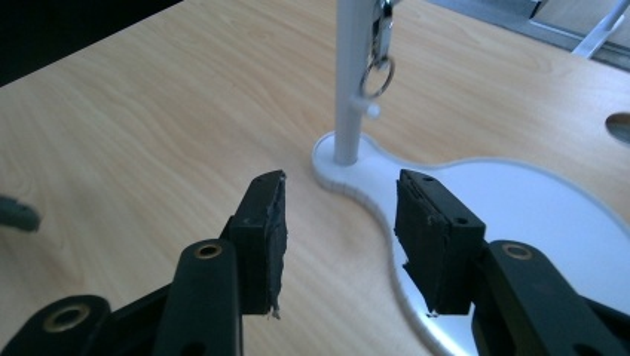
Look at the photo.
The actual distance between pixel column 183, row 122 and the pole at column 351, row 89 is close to 19.9 centimetres.
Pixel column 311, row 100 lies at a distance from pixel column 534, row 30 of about 149.5 centimetres.
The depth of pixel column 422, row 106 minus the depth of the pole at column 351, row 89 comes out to 11.8 centimetres.
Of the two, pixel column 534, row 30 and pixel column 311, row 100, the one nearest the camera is pixel column 311, row 100.
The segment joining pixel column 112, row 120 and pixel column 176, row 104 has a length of 6.7 centimetres.
